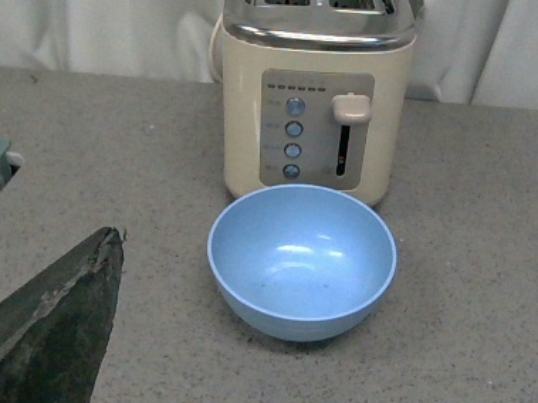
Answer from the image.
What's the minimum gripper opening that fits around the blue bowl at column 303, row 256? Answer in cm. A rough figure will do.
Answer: 13cm wide.
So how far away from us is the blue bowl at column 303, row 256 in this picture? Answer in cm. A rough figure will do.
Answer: Roughly 46cm from the viewpoint.
